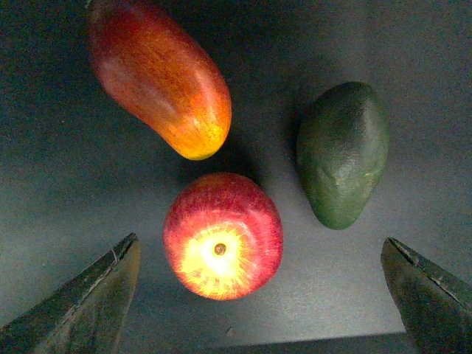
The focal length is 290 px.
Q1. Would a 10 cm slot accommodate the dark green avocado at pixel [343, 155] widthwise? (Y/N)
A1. Y.

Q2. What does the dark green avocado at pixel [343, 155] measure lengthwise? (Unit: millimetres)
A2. Around 95 mm, longest side.

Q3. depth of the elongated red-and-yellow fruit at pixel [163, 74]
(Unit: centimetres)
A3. I'd say 17.1 cm.

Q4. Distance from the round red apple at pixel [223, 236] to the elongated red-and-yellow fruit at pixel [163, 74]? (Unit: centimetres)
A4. Looks like 10.0 cm.

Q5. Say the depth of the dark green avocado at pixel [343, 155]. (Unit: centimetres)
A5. Somewhere near 17.1 cm.

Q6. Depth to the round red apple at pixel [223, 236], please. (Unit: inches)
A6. Depth: 6.5 in.

